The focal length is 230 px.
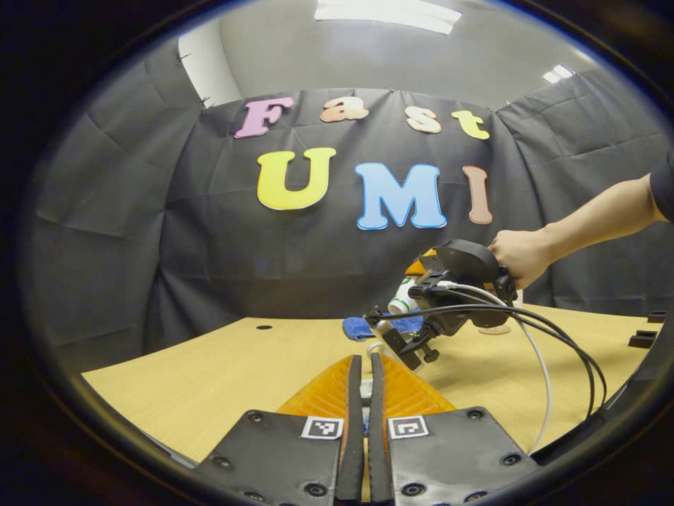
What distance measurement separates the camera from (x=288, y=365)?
0.410 m

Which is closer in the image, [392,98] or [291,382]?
[291,382]

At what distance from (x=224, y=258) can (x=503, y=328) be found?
1068mm

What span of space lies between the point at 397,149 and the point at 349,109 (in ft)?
1.337

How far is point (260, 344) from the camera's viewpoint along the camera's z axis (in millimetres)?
547

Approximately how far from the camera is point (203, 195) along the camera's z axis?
2.984 feet

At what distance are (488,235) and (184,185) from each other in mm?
1535

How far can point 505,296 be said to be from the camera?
20.8cm

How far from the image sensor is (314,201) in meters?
0.889

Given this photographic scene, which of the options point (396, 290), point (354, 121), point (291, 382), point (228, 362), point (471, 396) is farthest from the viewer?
point (354, 121)

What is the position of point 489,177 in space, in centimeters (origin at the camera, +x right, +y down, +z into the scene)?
(76.5, -45.1, 87.7)

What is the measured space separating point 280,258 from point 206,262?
0.361 metres

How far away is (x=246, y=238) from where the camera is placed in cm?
88.3

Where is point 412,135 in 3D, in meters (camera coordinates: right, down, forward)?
(0.362, -0.677, 0.928)

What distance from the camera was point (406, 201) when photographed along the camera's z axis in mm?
870

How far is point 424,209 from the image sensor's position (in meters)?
0.862

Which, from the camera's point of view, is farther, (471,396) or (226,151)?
(226,151)
